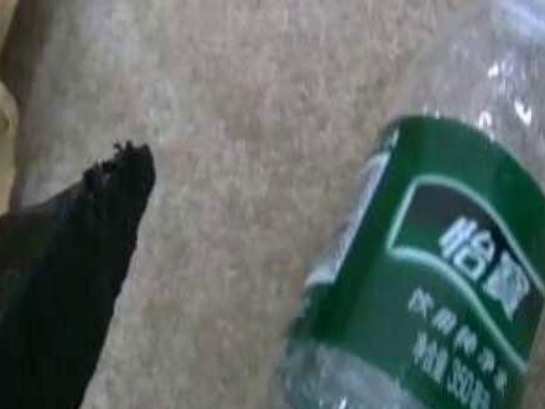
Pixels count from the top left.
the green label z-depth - 13 cm
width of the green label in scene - 5 cm
